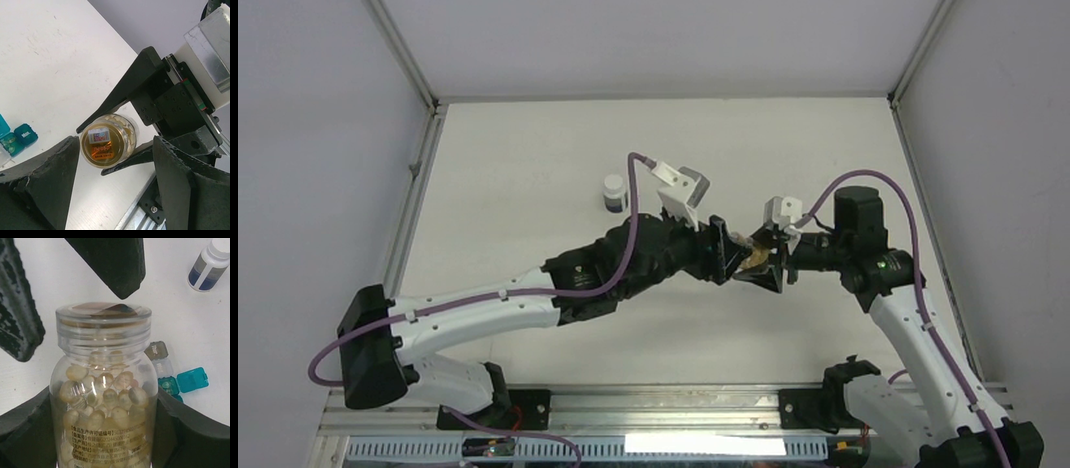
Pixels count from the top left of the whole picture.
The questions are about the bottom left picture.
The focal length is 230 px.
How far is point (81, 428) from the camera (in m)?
0.091
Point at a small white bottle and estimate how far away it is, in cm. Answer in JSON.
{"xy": [210, 262], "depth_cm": 36.6}
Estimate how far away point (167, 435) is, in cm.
9.2
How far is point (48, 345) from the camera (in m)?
0.363
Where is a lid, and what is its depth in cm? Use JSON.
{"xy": [103, 323], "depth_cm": 8.0}
